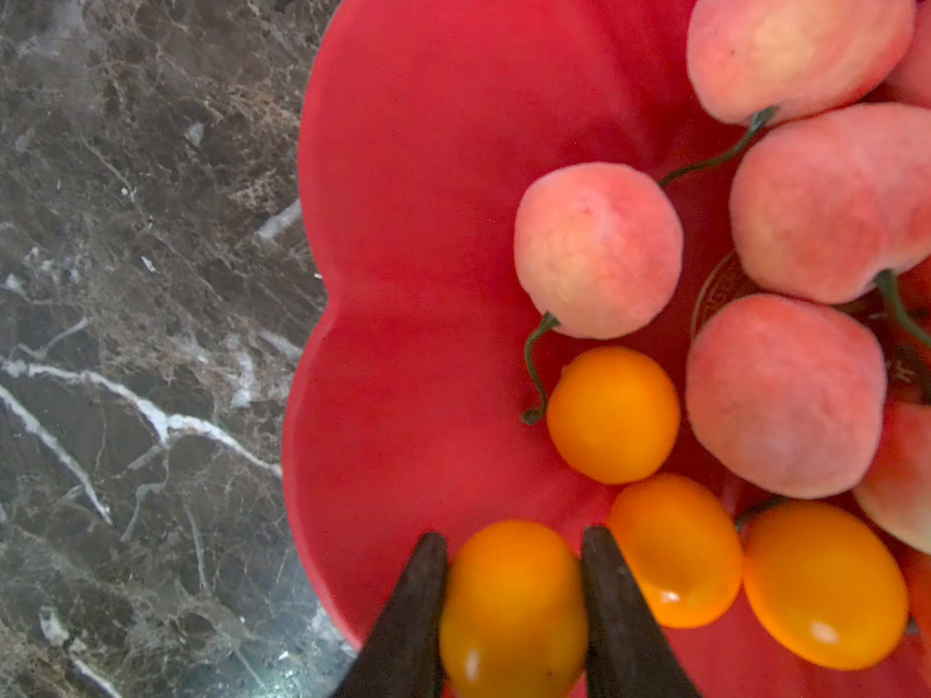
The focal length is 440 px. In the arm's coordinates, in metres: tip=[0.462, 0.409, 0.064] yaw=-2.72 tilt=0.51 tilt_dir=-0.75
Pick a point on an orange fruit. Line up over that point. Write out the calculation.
Orange fruit: pixel (514, 608)
Spot straight below the gripper: (516, 555)
Gap right in the image ≈ 0.003 m
Gap up in the image ≈ 0.000 m
Image right, in the arm's axes = (cos(yaw), sin(yaw)) = (cos(-2.72), sin(-2.72)) = (-0.912, -0.409)
Image up, in the arm's axes = (-sin(yaw), cos(yaw)) = (0.409, -0.912)
Move = gap right × image right + gap up × image up = 0.003 × (-0.912, -0.409) + 0.000 × (0.409, -0.912) = (-0.003, -0.001) m
Target = tip + move = (0.462, 0.409) + (-0.003, -0.001) = (0.459, 0.408) m
Length of the move = √((-0.003)² + (-0.001)²) = 0.003 m
Lined up already (within 0.02 m)? 0.003 < 0.02, so yes
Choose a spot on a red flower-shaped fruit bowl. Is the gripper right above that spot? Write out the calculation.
Red flower-shaped fruit bowl: pixel (431, 122)
Spot straight below the gripper: (516, 555)
Gap right in the image ≈ -0.021 m
Gap up in the image ≈ 0.092 m
Image right, in the arm's axes = (cos(yaw), sin(yaw)) = (cos(-2.72), sin(-2.72)) = (-0.912, -0.409)
Image up, in the arm's axes = (-sin(yaw), cos(yaw)) = (0.409, -0.912)
Move = gap right × image right + gap up × image up = -0.021 × (-0.912, -0.409) + 0.092 × (0.409, -0.912) = (0.057, -0.075) m
Target = tip + move = (0.462, 0.409) + (0.057, -0.075) = (0.519, 0.334) m
Length of the move = √(0.057² + (-0.075)²) = 0.094 m
Lined up (within 0.02 m)? 0.094 ≥ 0.02, so no
